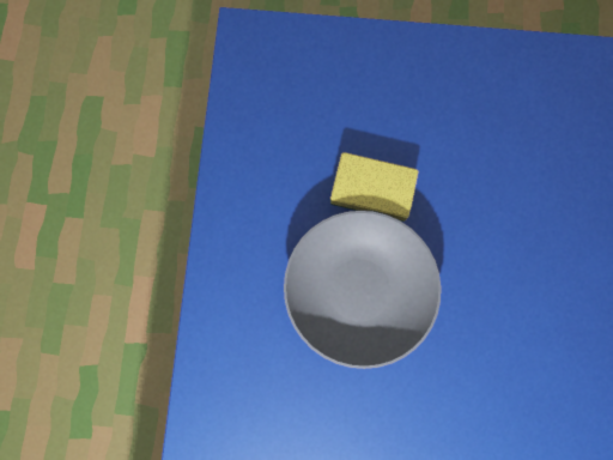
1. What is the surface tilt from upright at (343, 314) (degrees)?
roughly 89°
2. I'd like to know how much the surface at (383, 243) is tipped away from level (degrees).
roughly 35°
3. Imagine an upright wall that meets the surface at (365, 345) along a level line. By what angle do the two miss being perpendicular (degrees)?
roughly 38°
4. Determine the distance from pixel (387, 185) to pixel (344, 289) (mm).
roughly 146 millimeters
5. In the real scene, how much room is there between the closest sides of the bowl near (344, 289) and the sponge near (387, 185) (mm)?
roughly 14 millimeters
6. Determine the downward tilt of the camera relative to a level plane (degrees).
roughly 79°
